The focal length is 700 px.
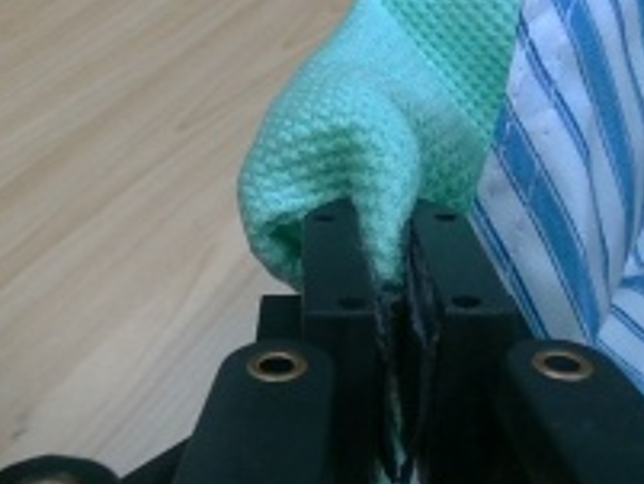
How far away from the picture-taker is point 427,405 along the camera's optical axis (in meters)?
0.083

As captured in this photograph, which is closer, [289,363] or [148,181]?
[289,363]

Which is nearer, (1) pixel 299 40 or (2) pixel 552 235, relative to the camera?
(2) pixel 552 235

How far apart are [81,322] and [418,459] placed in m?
0.221

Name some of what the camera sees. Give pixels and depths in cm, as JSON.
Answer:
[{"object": "green towel", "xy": [405, 94], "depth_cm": 11.7}]

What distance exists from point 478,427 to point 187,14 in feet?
1.180

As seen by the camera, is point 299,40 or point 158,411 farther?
point 299,40

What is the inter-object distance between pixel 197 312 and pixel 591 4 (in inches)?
7.68

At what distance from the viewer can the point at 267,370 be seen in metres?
0.073

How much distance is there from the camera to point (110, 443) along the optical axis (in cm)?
24.8

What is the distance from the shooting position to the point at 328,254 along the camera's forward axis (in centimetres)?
9.1

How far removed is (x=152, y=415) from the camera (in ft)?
0.832

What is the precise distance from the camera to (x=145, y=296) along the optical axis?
28.5cm

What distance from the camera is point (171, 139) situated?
0.337 metres

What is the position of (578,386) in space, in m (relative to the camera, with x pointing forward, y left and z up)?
(0.068, -0.025, -0.014)

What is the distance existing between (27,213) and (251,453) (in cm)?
28.6

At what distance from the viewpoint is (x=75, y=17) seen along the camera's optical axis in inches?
15.68

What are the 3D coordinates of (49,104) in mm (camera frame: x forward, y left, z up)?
(357, 138, 70)
